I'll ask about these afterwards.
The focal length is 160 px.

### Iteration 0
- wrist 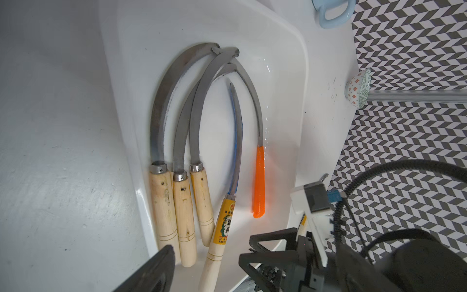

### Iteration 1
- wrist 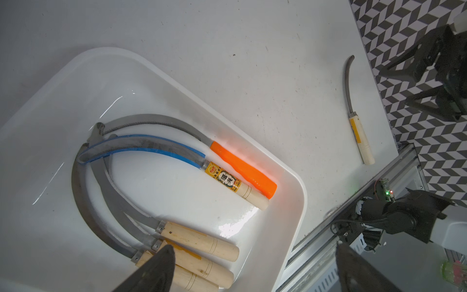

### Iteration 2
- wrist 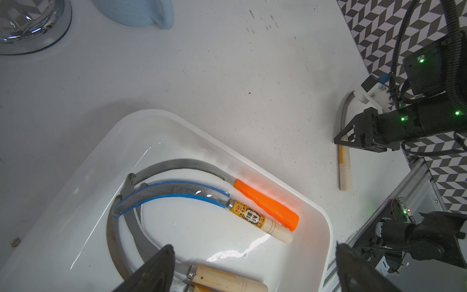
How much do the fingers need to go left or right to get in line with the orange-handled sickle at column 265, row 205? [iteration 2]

right 35mm

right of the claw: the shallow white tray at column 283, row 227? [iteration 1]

yes

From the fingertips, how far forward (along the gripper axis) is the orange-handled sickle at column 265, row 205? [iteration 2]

167mm

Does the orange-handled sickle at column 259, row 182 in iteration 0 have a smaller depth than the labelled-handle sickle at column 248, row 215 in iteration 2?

no

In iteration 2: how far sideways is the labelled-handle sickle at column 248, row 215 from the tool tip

right 4mm

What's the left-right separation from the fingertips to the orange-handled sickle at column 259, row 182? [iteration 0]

right 27mm

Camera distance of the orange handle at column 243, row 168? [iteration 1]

294mm

